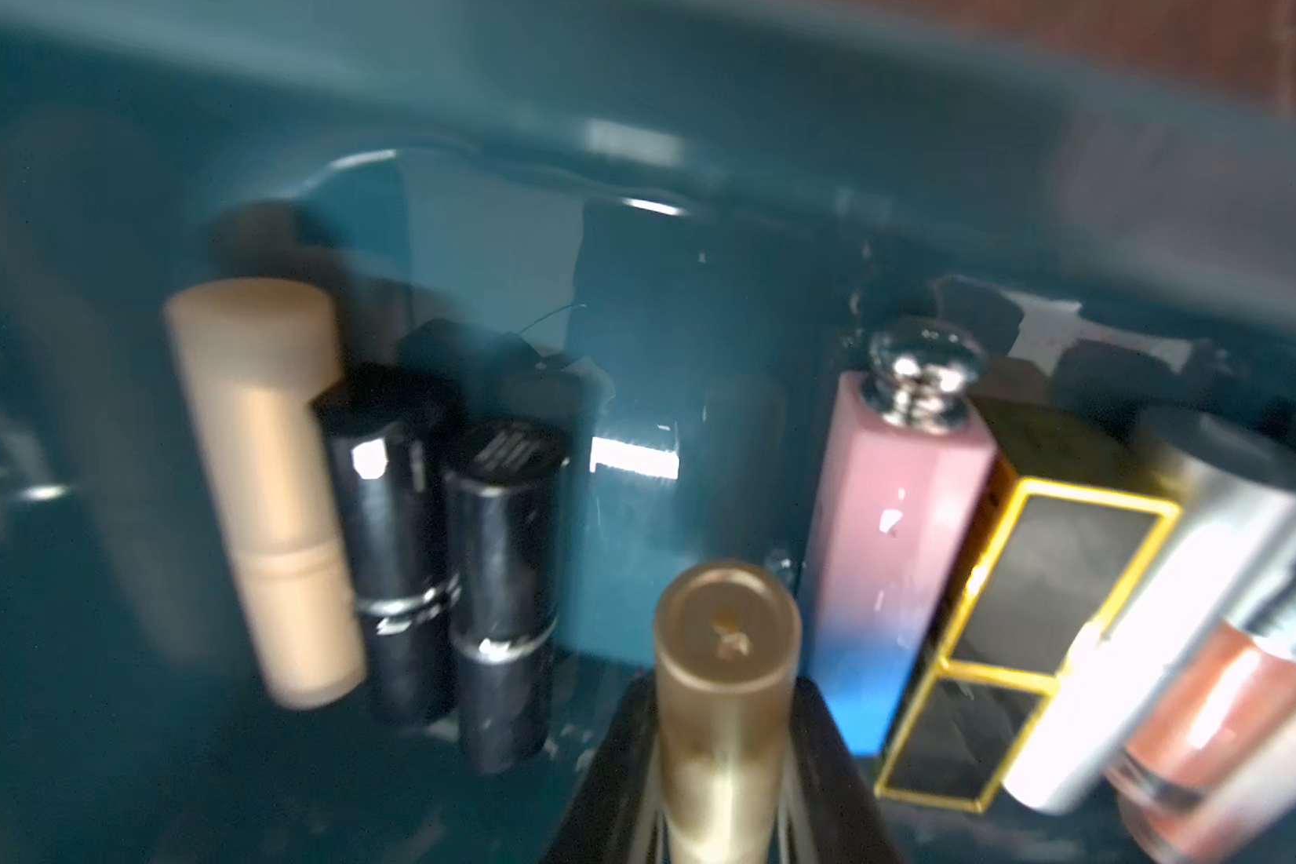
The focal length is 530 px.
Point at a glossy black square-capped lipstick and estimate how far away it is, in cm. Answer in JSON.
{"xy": [387, 417], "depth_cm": 8.6}
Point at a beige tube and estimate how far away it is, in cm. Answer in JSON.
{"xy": [251, 329], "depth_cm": 8.1}
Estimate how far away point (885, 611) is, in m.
0.087
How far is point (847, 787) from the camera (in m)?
0.066
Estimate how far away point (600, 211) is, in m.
0.082
